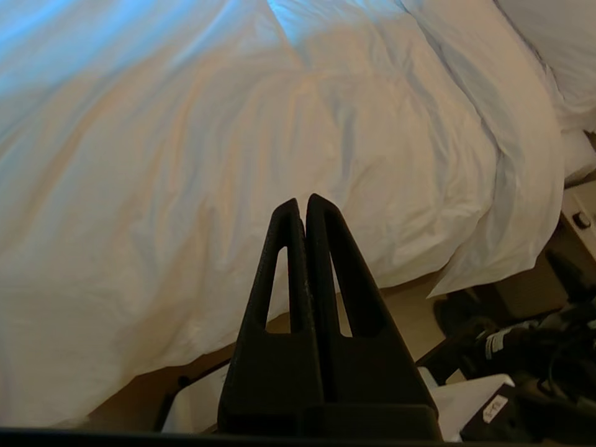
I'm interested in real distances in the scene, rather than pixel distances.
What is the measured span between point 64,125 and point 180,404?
0.563 metres

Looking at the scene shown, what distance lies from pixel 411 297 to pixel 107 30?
1292 mm

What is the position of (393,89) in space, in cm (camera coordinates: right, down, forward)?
(21.6, -30.5, 93.5)

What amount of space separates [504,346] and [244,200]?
498 mm

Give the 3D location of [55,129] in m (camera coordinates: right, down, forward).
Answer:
(-0.299, -0.116, 0.476)

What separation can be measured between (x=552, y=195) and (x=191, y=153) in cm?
100.3

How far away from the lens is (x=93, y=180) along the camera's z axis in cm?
49.4

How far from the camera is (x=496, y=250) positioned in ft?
3.672

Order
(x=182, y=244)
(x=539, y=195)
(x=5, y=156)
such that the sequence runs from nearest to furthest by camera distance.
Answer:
(x=5, y=156)
(x=182, y=244)
(x=539, y=195)

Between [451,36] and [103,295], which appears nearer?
[103,295]

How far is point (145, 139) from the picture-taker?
544mm

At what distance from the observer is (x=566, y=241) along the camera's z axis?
1.330 m

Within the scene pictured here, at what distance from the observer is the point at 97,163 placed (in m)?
0.499

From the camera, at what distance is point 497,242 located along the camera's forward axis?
1.103m

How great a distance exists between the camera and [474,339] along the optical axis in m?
0.738

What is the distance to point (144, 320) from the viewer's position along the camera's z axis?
557mm

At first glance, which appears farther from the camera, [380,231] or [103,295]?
[380,231]

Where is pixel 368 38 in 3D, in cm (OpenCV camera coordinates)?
(17.4, -45.8, 101.6)

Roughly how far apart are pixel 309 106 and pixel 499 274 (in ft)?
2.676

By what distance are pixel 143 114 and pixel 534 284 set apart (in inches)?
59.83

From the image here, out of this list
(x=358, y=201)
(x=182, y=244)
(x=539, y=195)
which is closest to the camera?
(x=182, y=244)

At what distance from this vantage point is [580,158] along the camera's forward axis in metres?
1.408

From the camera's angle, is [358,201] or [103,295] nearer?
[103,295]
